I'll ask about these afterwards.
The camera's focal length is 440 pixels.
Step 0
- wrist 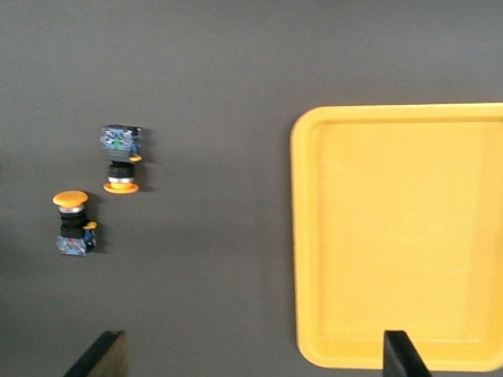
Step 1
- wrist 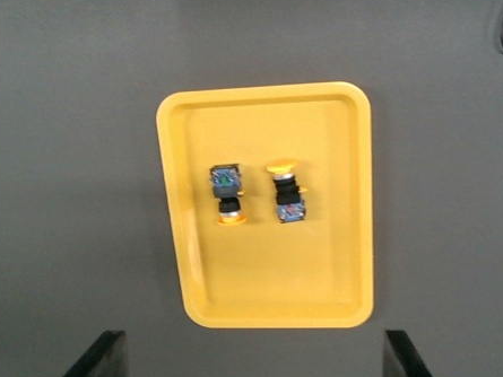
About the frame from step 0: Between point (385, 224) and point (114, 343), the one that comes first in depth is point (114, 343).
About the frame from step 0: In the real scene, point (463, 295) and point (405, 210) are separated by 137 millimetres, point to point.
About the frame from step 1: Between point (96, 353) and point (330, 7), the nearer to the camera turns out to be point (96, 353).
